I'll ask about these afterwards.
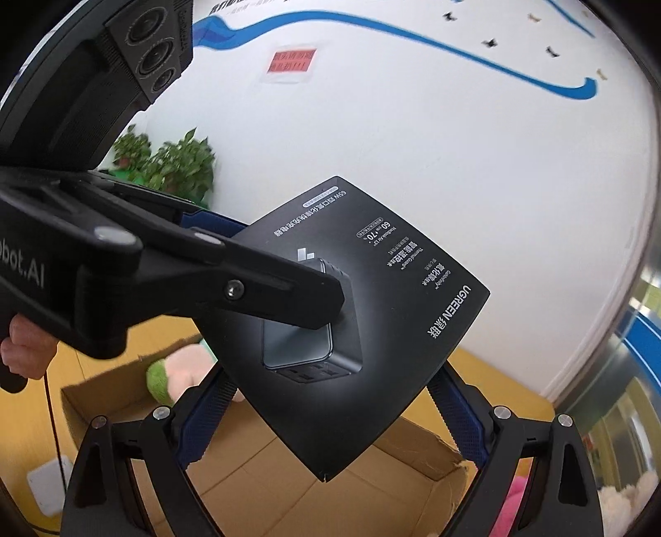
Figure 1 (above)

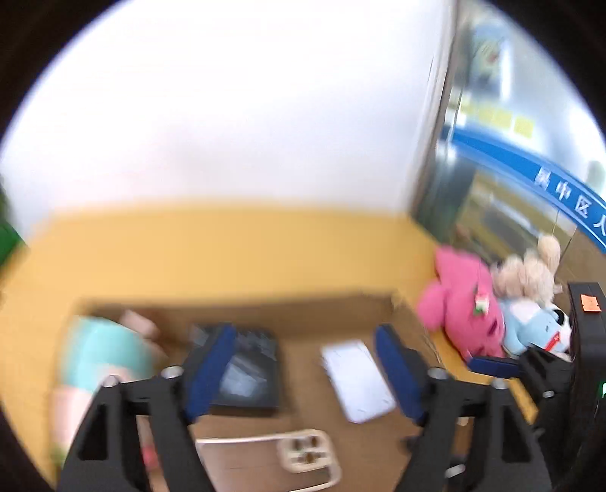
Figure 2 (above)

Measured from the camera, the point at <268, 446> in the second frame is 18.9 centimeters away.
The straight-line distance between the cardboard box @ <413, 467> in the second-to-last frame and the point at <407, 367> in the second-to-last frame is 34.4 centimeters.
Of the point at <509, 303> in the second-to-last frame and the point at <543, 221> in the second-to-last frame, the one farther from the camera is the point at <509, 303> in the second-to-last frame.
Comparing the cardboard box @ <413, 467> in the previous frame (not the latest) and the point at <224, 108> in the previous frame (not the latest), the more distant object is the point at <224, 108> in the previous frame (not the latest).
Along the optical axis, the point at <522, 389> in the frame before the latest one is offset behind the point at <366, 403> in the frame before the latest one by 48.1 centimeters.
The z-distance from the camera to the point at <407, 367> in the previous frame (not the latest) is 7.8 centimeters.
